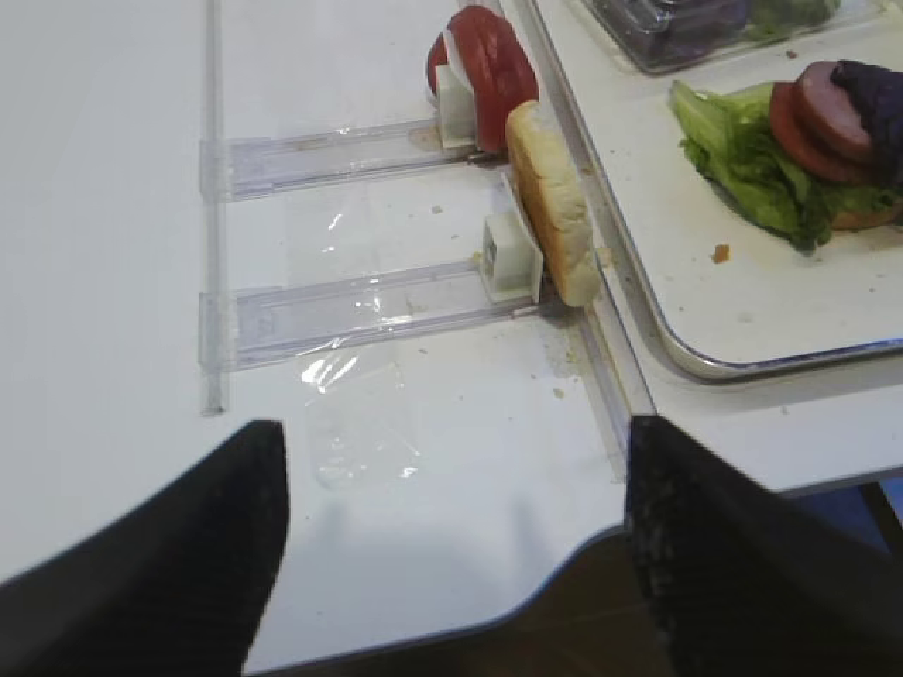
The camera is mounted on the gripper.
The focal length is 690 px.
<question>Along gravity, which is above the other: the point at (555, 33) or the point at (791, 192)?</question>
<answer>the point at (791, 192)</answer>
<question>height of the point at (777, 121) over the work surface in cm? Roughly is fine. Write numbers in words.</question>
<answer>four centimetres</answer>
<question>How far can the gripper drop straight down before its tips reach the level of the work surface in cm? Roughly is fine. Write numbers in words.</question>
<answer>sixteen centimetres</answer>
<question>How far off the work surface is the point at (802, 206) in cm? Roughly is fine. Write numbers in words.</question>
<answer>two centimetres</answer>
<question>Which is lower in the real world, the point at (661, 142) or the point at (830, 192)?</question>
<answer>the point at (661, 142)</answer>
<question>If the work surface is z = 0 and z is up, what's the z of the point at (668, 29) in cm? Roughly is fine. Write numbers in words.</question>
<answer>three centimetres</answer>
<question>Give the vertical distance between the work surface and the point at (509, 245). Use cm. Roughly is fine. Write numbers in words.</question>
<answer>four centimetres</answer>
